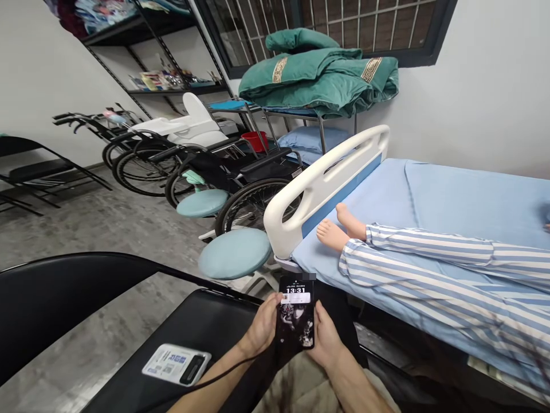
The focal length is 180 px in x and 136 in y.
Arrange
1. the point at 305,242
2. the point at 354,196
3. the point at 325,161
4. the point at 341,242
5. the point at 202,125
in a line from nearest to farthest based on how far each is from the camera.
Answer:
1. the point at 341,242
2. the point at 325,161
3. the point at 305,242
4. the point at 354,196
5. the point at 202,125

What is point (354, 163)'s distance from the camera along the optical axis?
0.63 metres

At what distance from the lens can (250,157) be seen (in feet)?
4.91

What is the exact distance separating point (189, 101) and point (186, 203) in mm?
892

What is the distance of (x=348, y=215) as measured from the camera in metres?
0.48

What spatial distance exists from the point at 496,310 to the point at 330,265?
373 millimetres

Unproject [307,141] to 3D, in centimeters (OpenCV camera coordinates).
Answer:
(25.6, -65.8, 136.5)

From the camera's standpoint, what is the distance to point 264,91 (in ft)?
3.85

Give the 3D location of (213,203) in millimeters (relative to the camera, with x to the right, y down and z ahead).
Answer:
(-318, -21, 1124)

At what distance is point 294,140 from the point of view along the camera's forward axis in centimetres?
146.5

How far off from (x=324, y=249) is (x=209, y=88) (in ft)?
7.65

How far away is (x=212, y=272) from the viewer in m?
0.73

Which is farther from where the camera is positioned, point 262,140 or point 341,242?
point 262,140

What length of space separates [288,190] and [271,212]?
3.26 inches

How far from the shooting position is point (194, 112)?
139.8 centimetres

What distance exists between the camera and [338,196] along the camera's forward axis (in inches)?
25.37

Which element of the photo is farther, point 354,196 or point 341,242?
point 354,196

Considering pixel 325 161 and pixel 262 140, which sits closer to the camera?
pixel 325 161

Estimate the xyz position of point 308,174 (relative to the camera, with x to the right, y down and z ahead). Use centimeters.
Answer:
(9.2, -11.3, 47.7)

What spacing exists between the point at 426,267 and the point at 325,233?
0.33 m

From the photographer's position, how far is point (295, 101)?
101.5cm

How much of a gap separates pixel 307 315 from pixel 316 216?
34.6 cm

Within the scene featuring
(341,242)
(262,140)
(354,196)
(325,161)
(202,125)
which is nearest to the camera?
(341,242)
